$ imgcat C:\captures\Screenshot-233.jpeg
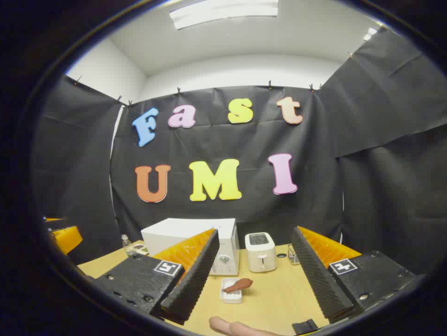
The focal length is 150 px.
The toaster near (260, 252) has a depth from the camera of 53.4 centimetres.
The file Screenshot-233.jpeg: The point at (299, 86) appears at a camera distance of 109.2 centimetres.
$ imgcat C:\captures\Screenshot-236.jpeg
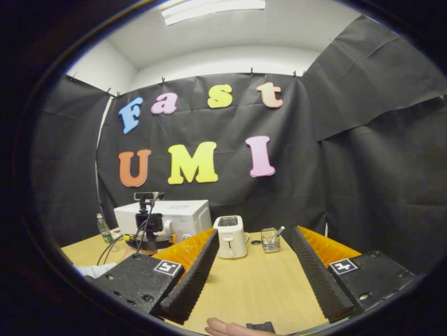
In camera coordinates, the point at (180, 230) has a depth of 54.0 centimetres.
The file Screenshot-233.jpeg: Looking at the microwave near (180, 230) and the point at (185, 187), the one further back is the point at (185, 187).
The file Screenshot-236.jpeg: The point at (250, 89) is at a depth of 106.9 centimetres.
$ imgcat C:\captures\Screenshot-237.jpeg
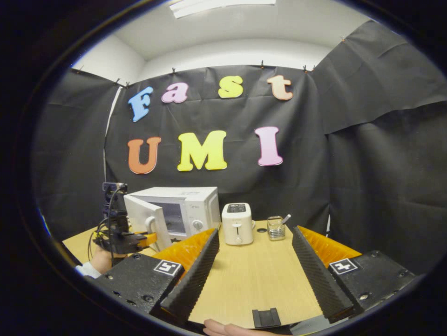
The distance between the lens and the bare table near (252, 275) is 36.4 centimetres.
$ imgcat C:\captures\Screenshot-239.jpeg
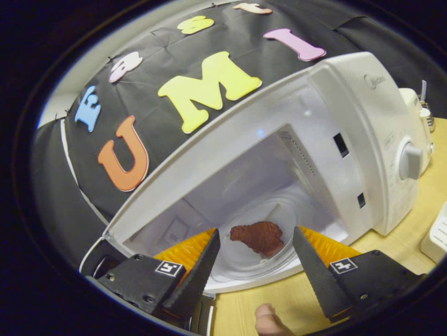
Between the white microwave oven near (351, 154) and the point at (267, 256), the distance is 21.7 centimetres.
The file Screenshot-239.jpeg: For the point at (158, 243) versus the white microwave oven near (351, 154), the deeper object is the point at (158, 243).
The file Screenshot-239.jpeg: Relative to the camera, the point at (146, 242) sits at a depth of 22.7 centimetres.
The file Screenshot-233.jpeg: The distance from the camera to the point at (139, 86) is 176.4 centimetres.
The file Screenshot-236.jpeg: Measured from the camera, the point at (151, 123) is 109.8 centimetres away.
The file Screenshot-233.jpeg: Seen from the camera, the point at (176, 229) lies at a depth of 64.5 centimetres.
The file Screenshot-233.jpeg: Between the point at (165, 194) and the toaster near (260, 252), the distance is 81.4 centimetres.
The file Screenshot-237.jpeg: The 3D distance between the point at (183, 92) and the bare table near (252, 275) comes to 139.4 centimetres.
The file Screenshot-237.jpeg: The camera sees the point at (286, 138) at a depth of 95.8 centimetres.
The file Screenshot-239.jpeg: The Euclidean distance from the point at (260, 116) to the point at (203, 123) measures 47.6 centimetres.
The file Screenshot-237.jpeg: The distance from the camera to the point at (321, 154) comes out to 88.6 centimetres.
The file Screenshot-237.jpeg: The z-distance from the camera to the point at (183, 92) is 109.8 centimetres.
